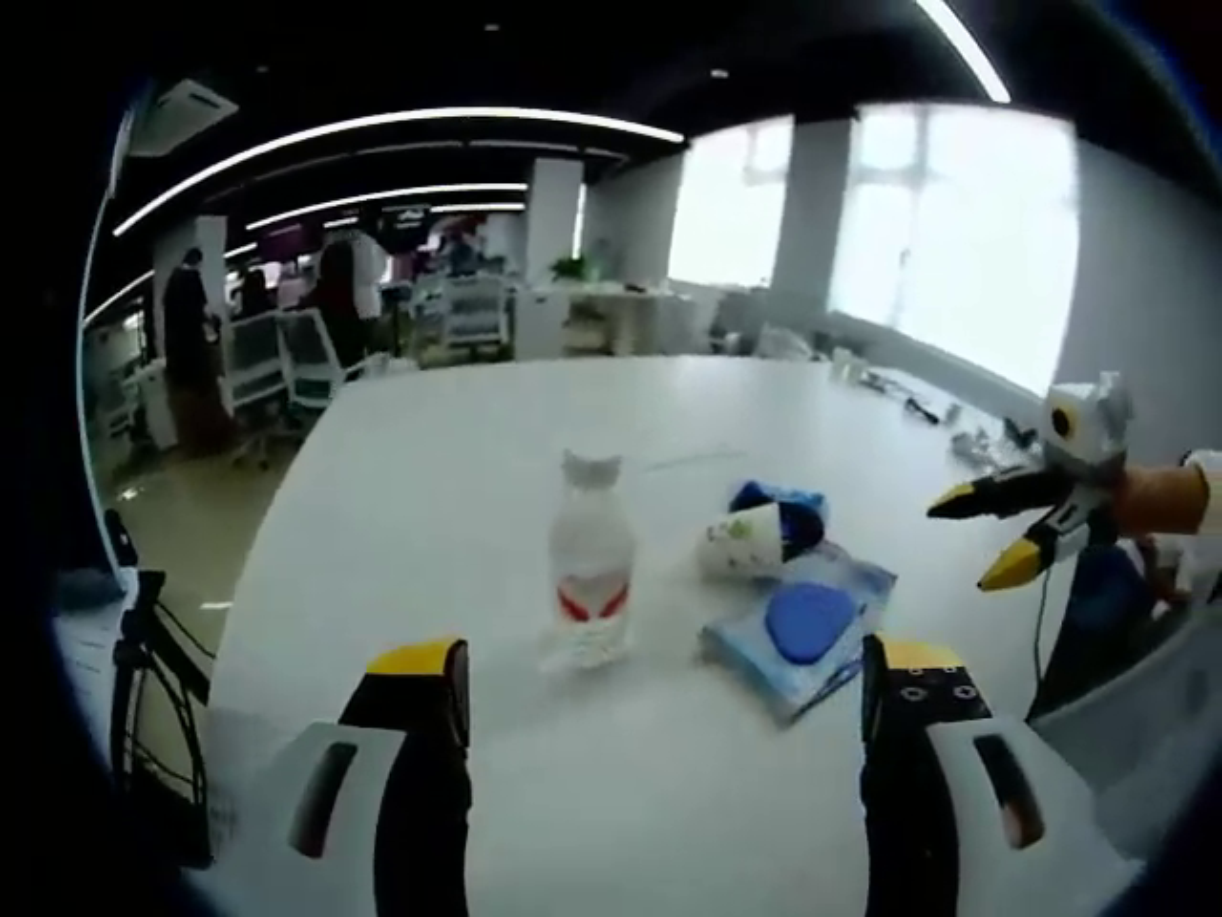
What's the distance to the paper cup near [739, 545] from the camera position? 35.6 centimetres
Is the paper cup near [739, 545]'s width under 20 centimetres? Yes
